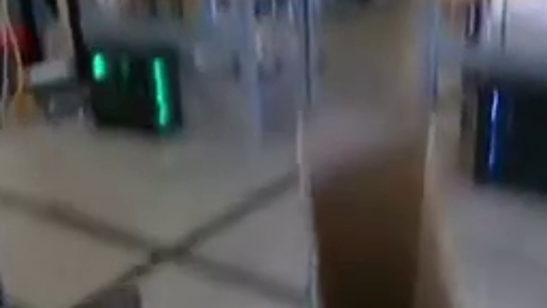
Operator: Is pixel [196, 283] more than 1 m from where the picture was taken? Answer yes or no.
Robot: Yes
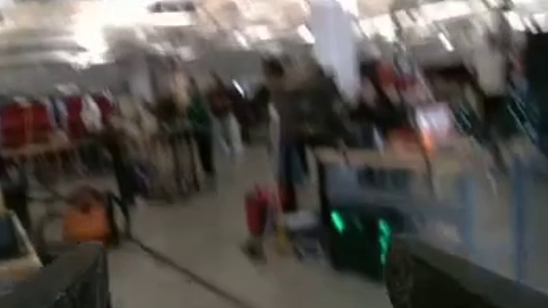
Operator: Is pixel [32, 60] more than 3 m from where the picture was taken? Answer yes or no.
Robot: Yes
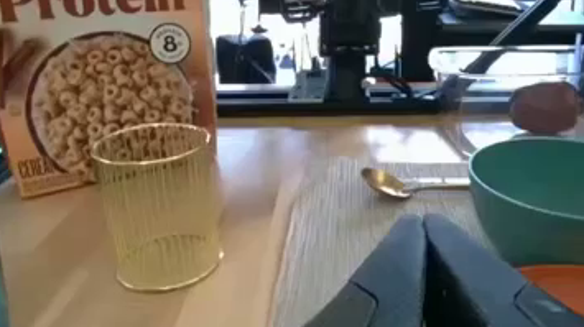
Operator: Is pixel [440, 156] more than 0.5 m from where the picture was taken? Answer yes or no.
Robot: Yes
